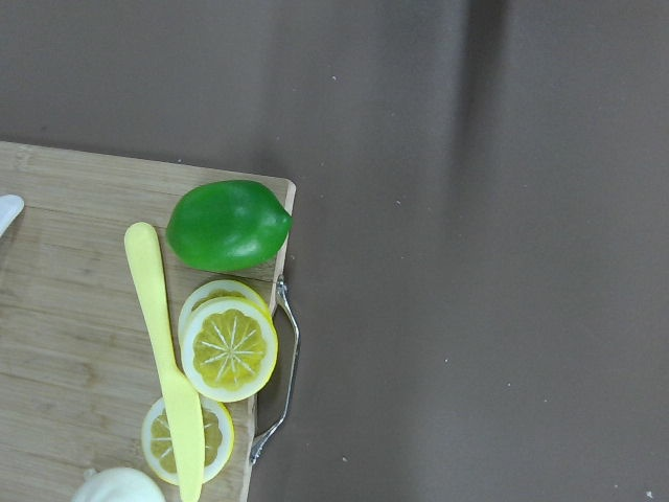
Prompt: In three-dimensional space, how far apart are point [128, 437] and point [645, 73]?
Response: 39 centimeters.

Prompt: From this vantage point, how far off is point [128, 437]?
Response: 31 centimeters.

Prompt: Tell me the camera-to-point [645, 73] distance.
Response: 29 centimeters.

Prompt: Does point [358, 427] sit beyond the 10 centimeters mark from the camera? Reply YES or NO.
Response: YES.

